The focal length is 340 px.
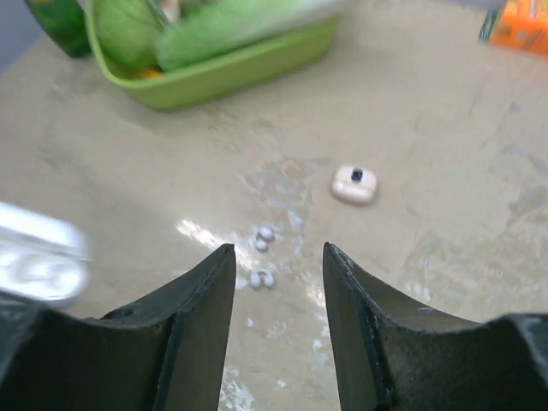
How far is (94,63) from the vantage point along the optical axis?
21.88 inches

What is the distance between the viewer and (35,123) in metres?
0.513

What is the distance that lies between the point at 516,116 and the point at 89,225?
58.9 centimetres

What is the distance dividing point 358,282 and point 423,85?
18.68 inches

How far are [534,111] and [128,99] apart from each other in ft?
1.919

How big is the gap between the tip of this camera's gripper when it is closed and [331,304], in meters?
0.039

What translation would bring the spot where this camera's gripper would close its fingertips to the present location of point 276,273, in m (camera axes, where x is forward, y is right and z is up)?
(0.242, -0.004, -0.055)

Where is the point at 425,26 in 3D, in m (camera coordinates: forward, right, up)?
(0.532, 0.232, 0.295)

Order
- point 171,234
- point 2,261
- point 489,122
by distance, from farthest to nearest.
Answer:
point 489,122 > point 171,234 > point 2,261

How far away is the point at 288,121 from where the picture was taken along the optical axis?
47.7cm

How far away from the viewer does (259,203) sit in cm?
42.9

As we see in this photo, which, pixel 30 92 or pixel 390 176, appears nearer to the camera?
pixel 390 176

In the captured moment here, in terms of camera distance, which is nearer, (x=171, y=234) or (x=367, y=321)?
(x=367, y=321)

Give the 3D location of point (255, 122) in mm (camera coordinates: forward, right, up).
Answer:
(480, -36, 125)

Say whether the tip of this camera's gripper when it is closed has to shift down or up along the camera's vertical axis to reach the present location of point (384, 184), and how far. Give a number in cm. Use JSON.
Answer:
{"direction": "up", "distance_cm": 5.1}

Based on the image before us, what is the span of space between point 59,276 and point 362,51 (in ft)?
1.670

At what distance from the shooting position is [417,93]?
47.9 centimetres

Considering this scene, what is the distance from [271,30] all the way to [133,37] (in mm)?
191

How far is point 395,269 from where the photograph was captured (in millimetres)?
383

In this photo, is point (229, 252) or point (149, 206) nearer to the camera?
point (229, 252)

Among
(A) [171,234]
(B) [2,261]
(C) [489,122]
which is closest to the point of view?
(B) [2,261]

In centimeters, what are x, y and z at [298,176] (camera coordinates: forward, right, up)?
(44.0, 2.3, 4.4)

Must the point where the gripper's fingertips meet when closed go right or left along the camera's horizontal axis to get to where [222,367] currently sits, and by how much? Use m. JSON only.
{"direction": "left", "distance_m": 0.019}

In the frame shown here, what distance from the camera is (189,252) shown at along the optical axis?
0.410 meters

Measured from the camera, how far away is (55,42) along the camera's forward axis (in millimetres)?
536

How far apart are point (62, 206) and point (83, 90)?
0.676 ft

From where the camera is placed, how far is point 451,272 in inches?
14.82
